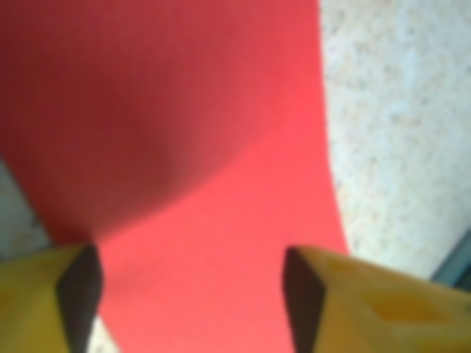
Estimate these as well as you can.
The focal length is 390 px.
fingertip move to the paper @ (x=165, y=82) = 6 millimeters to the left; 39 millimeters up; 19 millimeters forward
